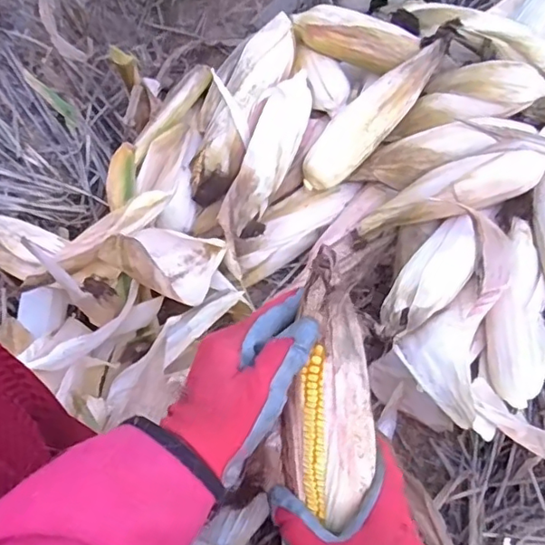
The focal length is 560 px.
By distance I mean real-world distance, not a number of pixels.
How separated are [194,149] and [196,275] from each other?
0.588 ft

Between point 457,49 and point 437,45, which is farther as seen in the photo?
point 457,49

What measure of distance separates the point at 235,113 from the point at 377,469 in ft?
1.636

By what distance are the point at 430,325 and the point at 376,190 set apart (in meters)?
0.206

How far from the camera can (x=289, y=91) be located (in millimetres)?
719

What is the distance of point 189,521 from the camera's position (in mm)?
333

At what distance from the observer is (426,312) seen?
625 millimetres

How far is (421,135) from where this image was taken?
2.317 ft

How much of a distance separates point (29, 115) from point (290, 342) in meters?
0.620

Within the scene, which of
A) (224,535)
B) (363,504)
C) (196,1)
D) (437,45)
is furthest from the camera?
(196,1)

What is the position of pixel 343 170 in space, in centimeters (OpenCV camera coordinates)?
(9.1, -13.0, 71.7)

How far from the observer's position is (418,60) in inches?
28.06

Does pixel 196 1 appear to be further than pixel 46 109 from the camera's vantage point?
Yes

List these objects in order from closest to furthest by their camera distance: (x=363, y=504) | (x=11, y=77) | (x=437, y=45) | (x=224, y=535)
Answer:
(x=363, y=504) < (x=224, y=535) < (x=437, y=45) < (x=11, y=77)

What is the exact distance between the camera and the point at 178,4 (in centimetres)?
93.3

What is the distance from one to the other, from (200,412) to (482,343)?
1.407 feet

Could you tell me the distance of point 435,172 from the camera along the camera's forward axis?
667mm

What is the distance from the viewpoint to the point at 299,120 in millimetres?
715

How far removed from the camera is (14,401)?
14.37 inches

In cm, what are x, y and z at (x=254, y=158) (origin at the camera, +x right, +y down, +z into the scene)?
(-2.2, -14.1, 69.7)

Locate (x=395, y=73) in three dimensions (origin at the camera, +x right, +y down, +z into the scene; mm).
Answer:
(153, -249, 704)

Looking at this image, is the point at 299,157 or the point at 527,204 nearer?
the point at 527,204

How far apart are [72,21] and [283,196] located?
0.426 m
